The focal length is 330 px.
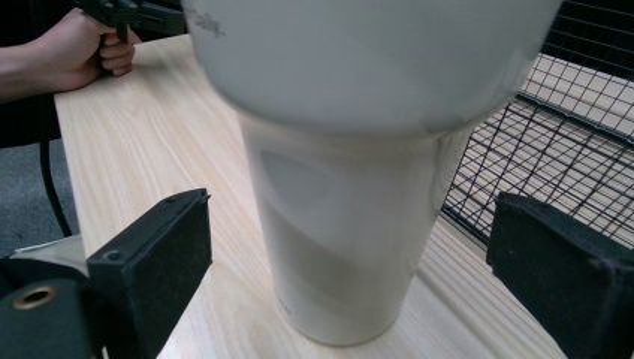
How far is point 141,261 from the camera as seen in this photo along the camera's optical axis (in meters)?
0.06

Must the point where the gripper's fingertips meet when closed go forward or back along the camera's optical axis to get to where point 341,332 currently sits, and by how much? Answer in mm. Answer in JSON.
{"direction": "forward", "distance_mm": 48}

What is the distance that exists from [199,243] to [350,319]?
9.4cm

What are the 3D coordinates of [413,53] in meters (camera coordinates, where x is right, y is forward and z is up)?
(0.019, 0.064, 0.025)

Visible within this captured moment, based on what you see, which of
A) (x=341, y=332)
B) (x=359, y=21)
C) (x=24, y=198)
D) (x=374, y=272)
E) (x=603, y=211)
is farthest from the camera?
(x=24, y=198)

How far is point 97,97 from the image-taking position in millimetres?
372

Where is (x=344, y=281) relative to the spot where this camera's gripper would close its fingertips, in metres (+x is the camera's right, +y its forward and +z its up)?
(0.002, 0.017, -0.034)

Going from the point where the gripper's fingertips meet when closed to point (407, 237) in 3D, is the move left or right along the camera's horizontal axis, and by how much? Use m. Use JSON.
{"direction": "right", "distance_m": 0.024}

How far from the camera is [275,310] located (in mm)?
188

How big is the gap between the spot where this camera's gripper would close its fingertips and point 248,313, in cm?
11.3

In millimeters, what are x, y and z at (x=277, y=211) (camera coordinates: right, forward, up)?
(-14, 115, -11)

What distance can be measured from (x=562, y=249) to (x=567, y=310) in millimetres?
12

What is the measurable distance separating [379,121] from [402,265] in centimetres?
7.9

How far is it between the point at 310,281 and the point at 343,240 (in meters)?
0.04

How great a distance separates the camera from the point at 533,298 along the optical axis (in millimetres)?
76

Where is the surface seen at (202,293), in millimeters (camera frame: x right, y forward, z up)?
(-69, 195, -69)

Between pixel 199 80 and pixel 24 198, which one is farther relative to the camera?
pixel 24 198

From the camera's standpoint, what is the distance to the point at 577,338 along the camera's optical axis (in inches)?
2.51

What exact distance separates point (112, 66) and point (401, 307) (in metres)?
0.42

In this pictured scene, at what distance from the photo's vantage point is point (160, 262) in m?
0.07

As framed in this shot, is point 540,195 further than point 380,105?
Yes

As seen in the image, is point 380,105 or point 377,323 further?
point 377,323

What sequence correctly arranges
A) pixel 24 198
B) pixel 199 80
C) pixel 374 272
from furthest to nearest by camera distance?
pixel 24 198, pixel 199 80, pixel 374 272

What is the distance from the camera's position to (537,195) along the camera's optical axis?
9.93 inches

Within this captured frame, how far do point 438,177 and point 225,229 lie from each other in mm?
170

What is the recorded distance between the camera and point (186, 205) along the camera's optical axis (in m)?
0.08

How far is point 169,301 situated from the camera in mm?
71
